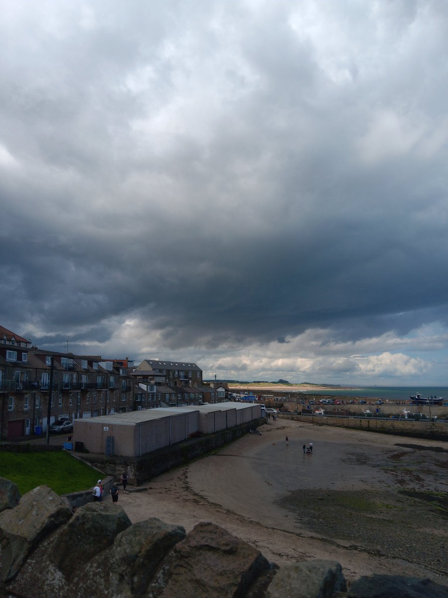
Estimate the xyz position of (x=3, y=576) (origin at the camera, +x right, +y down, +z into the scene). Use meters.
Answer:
(-2.88, 3.63, 5.03)

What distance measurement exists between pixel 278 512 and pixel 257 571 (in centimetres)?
2539

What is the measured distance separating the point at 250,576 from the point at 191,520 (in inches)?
801

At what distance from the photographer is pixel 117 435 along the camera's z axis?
33.4 metres

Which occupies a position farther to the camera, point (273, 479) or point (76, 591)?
point (273, 479)

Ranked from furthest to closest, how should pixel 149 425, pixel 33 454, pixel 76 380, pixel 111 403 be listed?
pixel 111 403, pixel 76 380, pixel 149 425, pixel 33 454

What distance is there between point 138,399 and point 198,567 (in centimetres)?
7401

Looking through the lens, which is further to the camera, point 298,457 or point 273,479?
point 298,457

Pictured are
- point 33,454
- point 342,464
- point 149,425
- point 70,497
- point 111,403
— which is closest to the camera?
point 70,497

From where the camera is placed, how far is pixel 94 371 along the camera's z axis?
197 feet

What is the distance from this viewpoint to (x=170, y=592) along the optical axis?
170 inches

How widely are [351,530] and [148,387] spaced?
59.1 metres

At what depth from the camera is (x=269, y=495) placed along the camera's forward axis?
3109 cm

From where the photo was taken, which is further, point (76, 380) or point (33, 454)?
point (76, 380)

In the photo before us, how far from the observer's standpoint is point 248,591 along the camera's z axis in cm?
422

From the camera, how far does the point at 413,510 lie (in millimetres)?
28516

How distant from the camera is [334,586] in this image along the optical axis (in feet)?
13.9

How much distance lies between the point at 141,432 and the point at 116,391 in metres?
34.5

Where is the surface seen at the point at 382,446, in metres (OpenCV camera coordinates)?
(24.73, 22.95, 59.94)

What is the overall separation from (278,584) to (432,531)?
26.2m

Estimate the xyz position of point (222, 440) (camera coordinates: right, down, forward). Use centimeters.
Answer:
(-17, 1922, 5216)

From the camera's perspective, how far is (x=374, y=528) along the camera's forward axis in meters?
23.9

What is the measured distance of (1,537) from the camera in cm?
543
